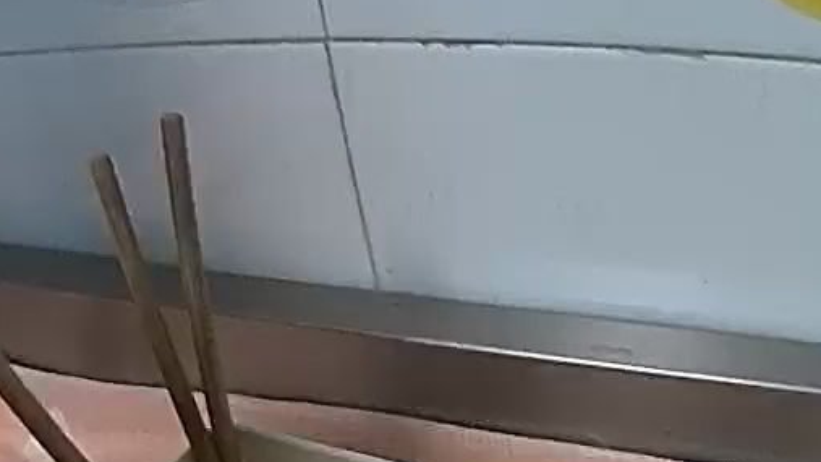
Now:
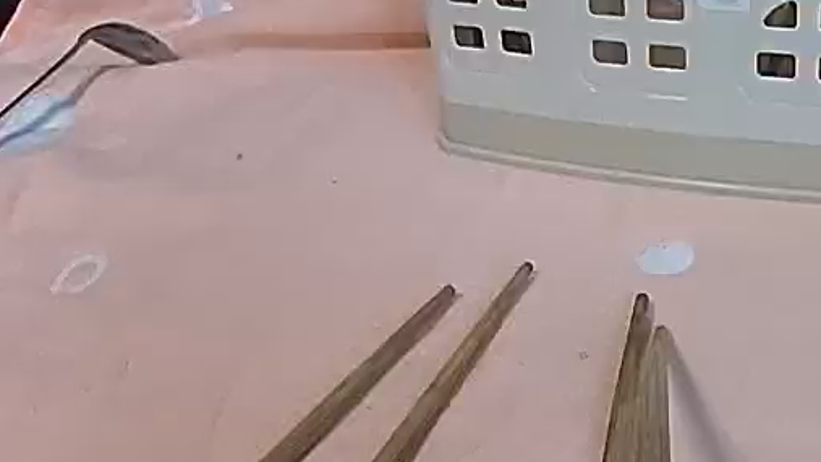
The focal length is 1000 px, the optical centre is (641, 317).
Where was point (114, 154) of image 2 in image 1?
out of view
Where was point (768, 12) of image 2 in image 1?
out of view
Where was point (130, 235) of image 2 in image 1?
out of view
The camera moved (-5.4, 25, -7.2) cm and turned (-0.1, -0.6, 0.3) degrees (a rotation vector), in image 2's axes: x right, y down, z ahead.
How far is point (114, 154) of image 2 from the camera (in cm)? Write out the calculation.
Same point in image 1: out of view, so can't triangulate
Depth ≈ 42.5 cm
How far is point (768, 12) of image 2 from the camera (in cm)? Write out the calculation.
Same point in image 1: out of view, so can't triangulate
Depth ≈ 33.0 cm
